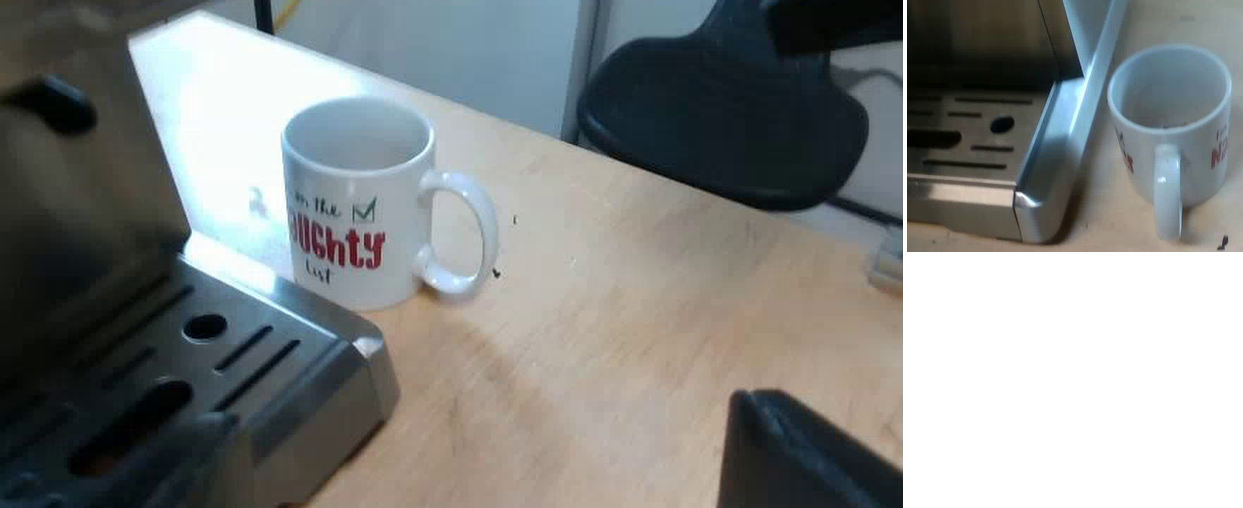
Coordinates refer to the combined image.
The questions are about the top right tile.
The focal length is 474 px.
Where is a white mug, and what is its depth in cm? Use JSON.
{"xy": [1170, 113], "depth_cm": 37.5}
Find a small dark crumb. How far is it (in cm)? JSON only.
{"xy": [1223, 242], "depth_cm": 35.1}
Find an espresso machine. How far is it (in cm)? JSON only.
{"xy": [972, 43], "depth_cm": 37.9}
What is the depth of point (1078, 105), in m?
0.377
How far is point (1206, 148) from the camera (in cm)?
31.6
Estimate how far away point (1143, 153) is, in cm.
31.7
